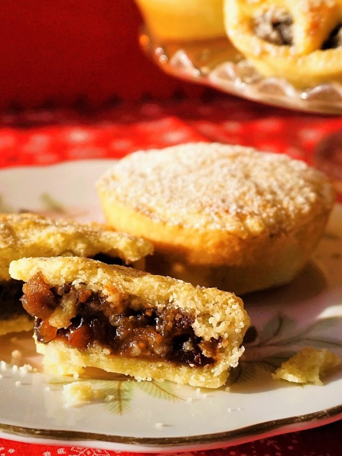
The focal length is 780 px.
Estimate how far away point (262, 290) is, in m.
0.244
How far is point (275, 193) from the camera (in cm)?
24.6
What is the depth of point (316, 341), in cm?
21.7
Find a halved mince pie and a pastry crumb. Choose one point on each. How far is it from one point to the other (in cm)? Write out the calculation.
Halved mince pie: at (129, 322), depth ≈ 20.0 cm
Pastry crumb: at (79, 393), depth ≈ 19.3 cm
Gap across the image ≈ 2.1 cm
Depth gap = 20.0 - 19.3 = 0.7 cm
Straight-line distance = sqrt(gap across the image^2 + depth gap^2) = sqrt(2.1^2 + 0.7^2) = 2.2 cm
